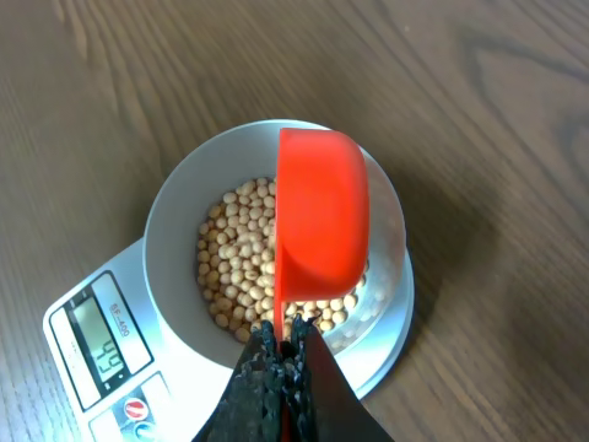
What is the depth value of the beans at (x=234, y=247), in meters? No need to be exact.
Answer:
0.21 metres
In terms of distance to the camera, which is greater: the bowl at (x=173, y=214) or the spot at (x=43, y=383)?
Answer:
the spot at (x=43, y=383)
Verify: the spot at (x=128, y=116) has smaller depth from the camera than the spot at (x=84, y=313).
Answer:
no
what's the real distance the bowl at (x=173, y=214) to the spot at (x=43, y=383)
Report lengths in meters. No need to be exact.
Answer:
0.16 metres
Measure the spot at (x=250, y=339) to the beans at (x=234, y=247), straight line. Report lengths in meters. No need to be exact.
Answer:
0.12 metres
Could you figure out which of the spot at (x=450, y=274) and the spot at (x=377, y=222) is farther away?
Answer:
the spot at (x=450, y=274)
Say the depth of the spot at (x=250, y=339). Report lengths in meters. No need to be exact.
Answer:
0.09 metres
How far away from the viewer does the spot at (x=60, y=222) sit, in meters? No need to be exact.
Answer:
0.29 metres
